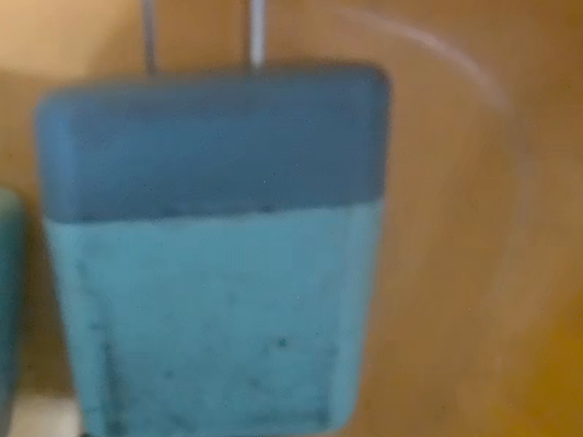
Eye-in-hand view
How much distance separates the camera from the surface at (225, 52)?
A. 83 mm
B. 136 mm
A. 83 mm
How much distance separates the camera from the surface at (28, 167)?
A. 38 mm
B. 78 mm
B. 78 mm
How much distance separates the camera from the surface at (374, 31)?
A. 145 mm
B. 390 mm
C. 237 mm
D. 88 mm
D. 88 mm
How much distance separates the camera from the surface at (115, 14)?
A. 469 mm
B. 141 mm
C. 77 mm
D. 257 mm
C. 77 mm
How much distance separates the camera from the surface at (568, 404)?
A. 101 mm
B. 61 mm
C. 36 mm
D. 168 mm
A. 101 mm
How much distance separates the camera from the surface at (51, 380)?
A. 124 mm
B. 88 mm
B. 88 mm
